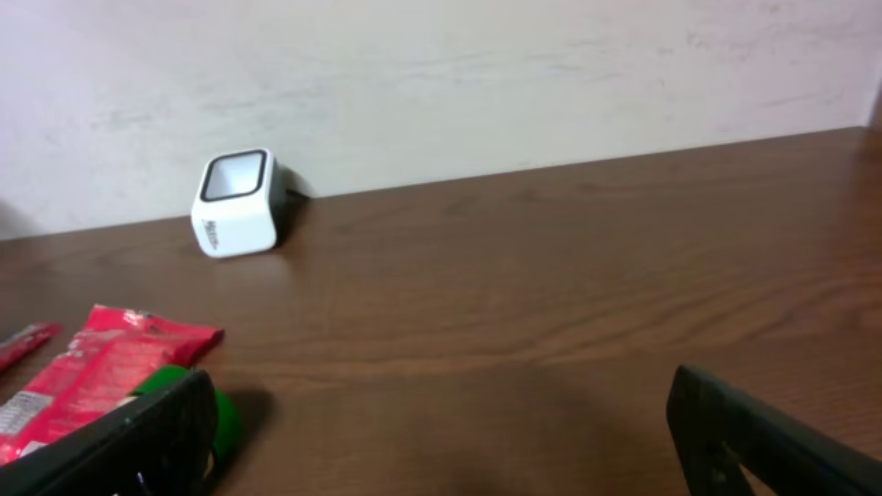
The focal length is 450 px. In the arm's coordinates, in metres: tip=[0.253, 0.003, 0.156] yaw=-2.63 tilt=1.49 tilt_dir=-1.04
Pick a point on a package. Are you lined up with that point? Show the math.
Package: at (130, 342)
Where the gripper would land, going straight down: below the picture
Gap right in the picture ≈ -0.260 m
Gap up in the picture ≈ 0.193 m
Picture right, in the arm's axes = (cos(yaw), sin(yaw)) = (cos(-2.63), sin(-2.63)) = (-0.872, -0.490)
Picture up, in the arm's axes = (-sin(yaw), cos(yaw)) = (0.490, -0.872)
Move = gap right * picture right + gap up * picture up = -0.260 * (-0.872, -0.490) + 0.193 * (0.490, -0.872) = (0.321, -0.041) m
Target = tip + move = (0.253, 0.003) + (0.321, -0.041) = (0.574, -0.038) m
Distance to move = sqrt(0.321^2 + (-0.041)^2) = 0.324 m
Lined up (within 0.02 m)? 0.324 >= 0.02, so no
